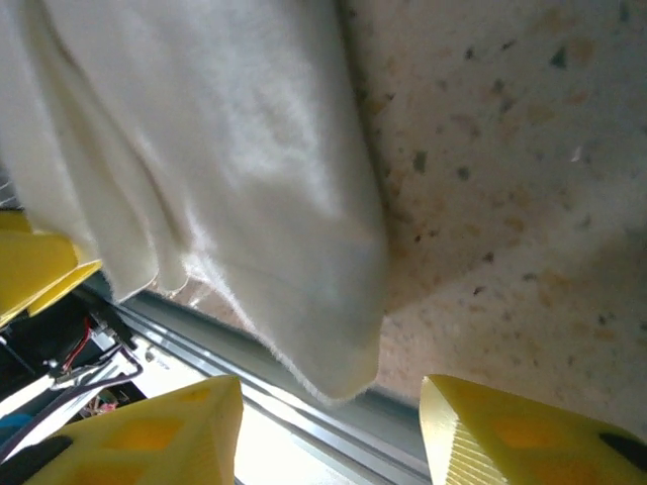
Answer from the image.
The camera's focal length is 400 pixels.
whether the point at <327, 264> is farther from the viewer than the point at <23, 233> no
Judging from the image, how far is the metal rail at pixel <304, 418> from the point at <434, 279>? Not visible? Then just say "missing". Roughly 15.0 cm in a straight line.
